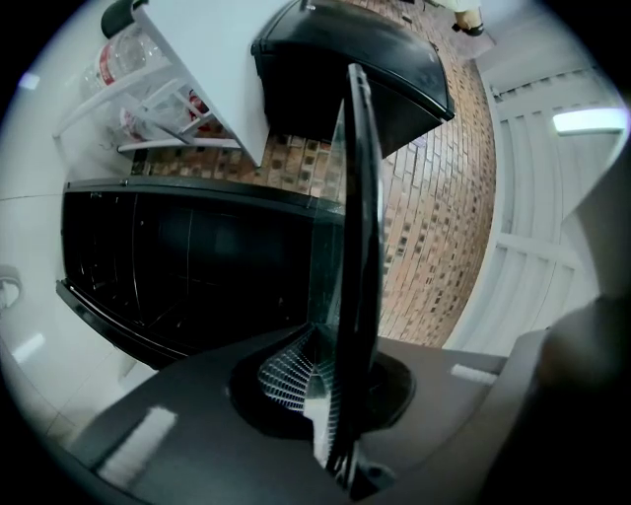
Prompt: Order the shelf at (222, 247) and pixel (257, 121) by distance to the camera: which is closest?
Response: Pixel (257, 121), I think.

